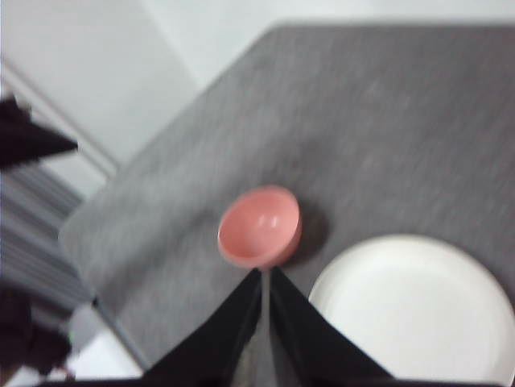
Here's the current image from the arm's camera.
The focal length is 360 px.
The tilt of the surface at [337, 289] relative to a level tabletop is 30°.
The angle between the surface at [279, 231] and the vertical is 73°.
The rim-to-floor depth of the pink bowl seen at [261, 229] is 5.0 centimetres.
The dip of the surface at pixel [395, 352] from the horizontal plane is 2°.
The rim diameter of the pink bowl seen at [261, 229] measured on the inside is 10.8 centimetres.
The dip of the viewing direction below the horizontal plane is 43°.
